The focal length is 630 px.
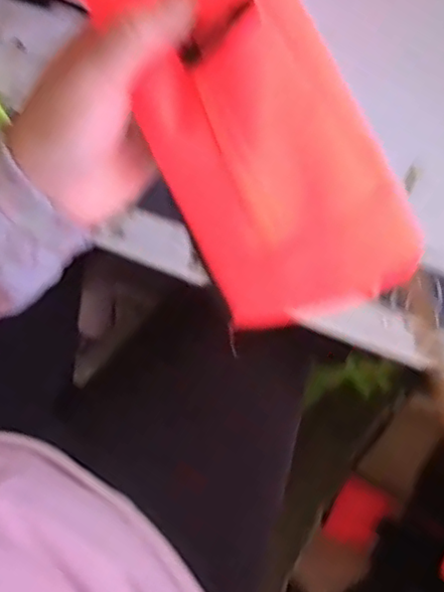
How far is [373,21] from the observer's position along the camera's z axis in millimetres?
494

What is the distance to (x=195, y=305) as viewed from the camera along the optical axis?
19.75 inches

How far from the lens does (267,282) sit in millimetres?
311

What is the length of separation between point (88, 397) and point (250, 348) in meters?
0.14

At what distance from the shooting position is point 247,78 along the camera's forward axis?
0.25 m

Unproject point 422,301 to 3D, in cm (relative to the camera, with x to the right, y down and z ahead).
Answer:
(14.5, 0.3, 45.7)

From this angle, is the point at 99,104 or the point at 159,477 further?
the point at 159,477

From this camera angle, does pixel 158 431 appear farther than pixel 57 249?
Yes

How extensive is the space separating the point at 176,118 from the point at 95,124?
3.6 cm

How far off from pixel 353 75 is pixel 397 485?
2.660ft

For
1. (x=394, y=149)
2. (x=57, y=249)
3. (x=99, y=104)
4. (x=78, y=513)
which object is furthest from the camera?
(x=394, y=149)

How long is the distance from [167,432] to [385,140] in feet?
0.92

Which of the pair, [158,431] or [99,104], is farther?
[158,431]

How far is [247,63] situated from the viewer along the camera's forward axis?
0.25m

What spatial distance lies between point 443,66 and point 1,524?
0.45 m

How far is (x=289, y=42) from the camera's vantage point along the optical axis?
245mm

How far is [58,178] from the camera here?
281 millimetres

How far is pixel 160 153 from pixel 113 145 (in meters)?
0.02

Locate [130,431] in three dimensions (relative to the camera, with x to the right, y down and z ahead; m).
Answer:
(-0.069, 0.101, 0.487)

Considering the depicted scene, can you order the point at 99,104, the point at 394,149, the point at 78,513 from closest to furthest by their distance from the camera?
the point at 99,104
the point at 78,513
the point at 394,149

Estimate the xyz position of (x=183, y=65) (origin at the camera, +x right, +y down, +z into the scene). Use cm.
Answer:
(-1.7, -10.1, 26.4)

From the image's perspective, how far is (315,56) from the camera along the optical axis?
0.835 ft

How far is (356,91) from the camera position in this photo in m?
0.48
